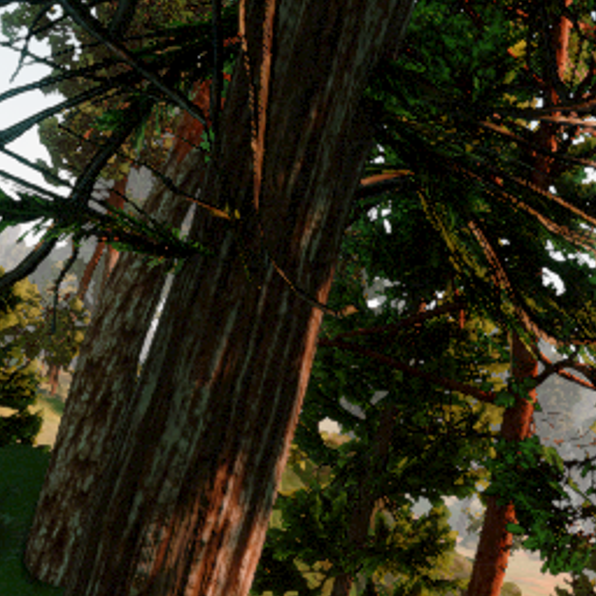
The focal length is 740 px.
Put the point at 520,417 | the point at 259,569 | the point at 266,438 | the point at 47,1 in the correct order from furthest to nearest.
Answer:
the point at 259,569, the point at 520,417, the point at 266,438, the point at 47,1

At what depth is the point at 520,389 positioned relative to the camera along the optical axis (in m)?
10.7

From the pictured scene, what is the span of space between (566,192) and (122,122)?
951 cm

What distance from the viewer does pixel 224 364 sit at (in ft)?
18.9

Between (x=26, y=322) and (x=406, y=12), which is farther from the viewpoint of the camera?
(x=26, y=322)

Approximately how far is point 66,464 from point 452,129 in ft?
40.5

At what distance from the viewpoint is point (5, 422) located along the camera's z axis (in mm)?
23526

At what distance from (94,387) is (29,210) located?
14546 millimetres

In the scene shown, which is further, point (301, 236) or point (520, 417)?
point (520, 417)

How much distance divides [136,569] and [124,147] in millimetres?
49815

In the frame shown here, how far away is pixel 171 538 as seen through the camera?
5.44 metres

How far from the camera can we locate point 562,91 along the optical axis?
10.1 m

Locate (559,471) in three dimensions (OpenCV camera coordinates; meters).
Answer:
(3.23, 2.14, 8.62)

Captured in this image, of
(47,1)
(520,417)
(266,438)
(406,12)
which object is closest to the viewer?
(47,1)

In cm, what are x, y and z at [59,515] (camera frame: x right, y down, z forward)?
(-586, 553, 1853)

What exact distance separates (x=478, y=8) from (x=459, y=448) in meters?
9.25

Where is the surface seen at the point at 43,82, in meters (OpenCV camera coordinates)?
(-2.03, -1.66, 6.78)

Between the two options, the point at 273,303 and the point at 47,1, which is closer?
the point at 47,1

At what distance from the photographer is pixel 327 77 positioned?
6223 mm

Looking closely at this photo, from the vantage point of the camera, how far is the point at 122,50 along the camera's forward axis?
3.63 m

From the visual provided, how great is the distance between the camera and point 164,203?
20731mm

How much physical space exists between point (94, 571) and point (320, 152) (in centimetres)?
368

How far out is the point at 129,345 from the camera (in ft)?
65.1
